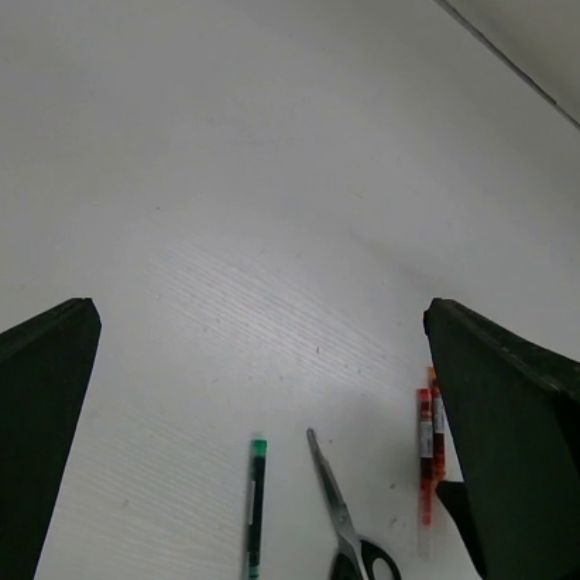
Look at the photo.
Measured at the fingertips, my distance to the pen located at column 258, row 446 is 29 cm.
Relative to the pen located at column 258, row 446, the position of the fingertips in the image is higher.
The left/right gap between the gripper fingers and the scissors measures 6 cm to the right.
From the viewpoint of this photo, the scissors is 42 cm away.
